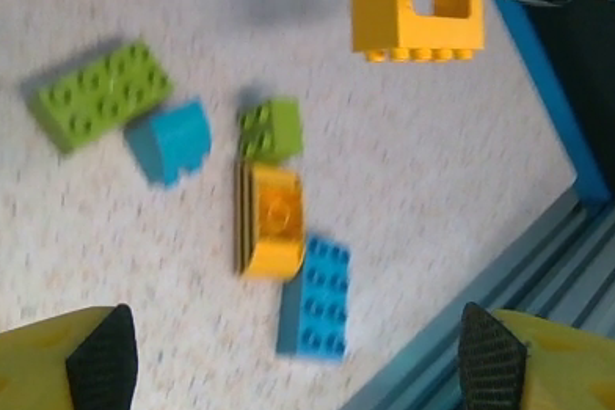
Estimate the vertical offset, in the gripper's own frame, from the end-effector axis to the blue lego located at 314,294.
Down by 0.161 metres.
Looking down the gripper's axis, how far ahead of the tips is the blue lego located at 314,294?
Approximately 0.181 metres.
